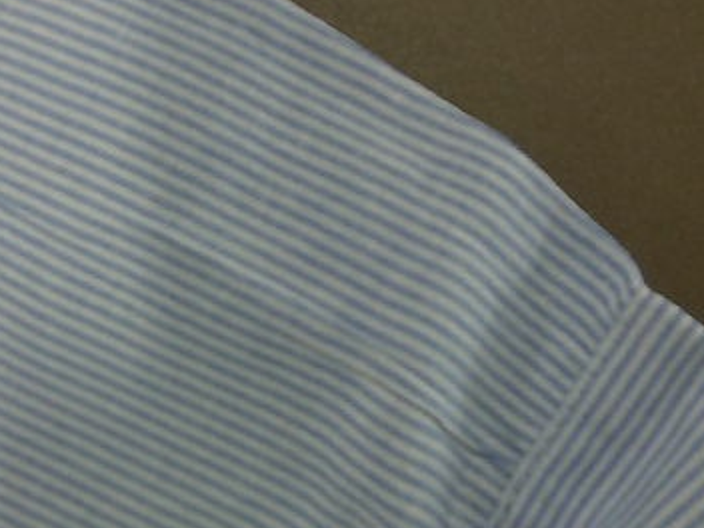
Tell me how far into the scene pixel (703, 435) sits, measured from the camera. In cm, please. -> Approximately 14.6 centimetres.
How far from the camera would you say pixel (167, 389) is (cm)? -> Estimated at 15.6 centimetres.
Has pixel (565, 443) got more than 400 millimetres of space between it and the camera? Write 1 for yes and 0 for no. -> 0
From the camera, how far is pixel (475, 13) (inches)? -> Around 6.1 inches.
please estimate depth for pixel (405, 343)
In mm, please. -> Estimated at 152 millimetres.
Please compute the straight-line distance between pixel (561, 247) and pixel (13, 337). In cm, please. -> I get 9.3 centimetres.
